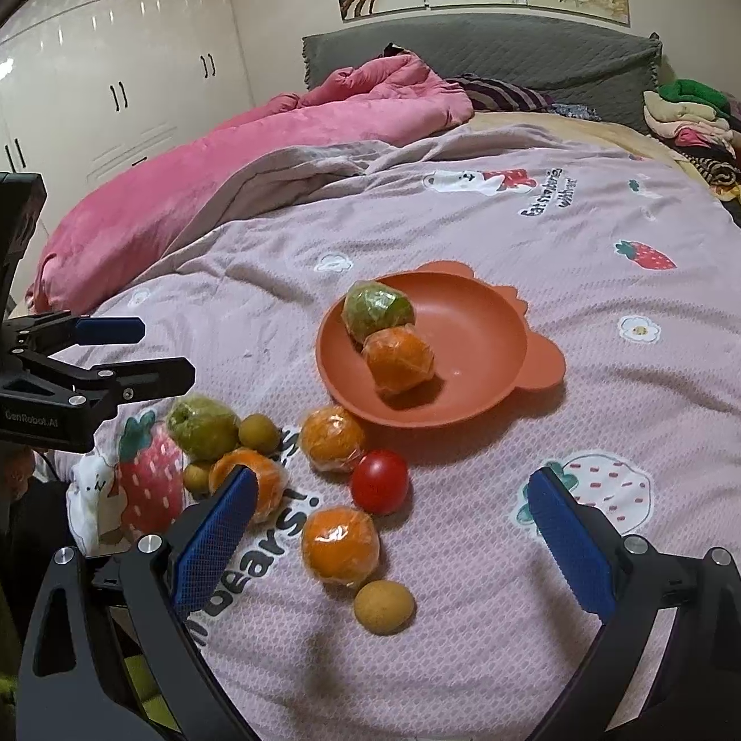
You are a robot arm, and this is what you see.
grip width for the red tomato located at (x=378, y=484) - 1.1 in
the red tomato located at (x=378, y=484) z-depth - 6.4 in
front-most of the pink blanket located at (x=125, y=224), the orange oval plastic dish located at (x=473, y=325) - The orange oval plastic dish
